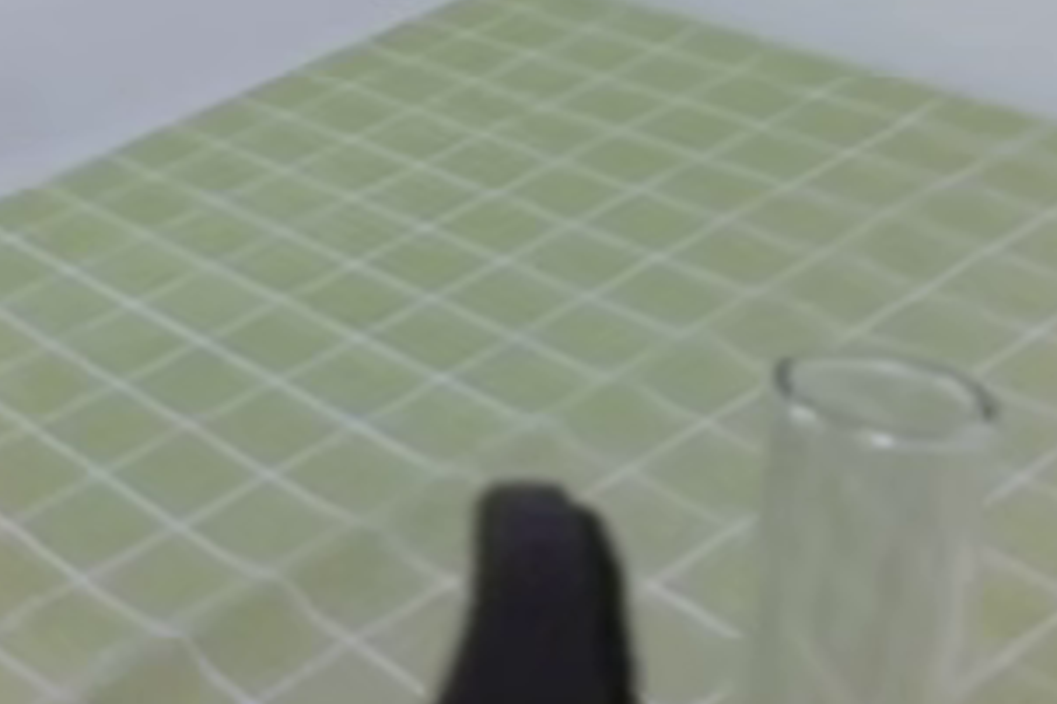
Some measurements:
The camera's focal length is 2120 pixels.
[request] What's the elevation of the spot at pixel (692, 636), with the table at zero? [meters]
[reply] Its height is 0.000 m.
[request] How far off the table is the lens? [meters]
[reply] The camera is at 0.379 m.
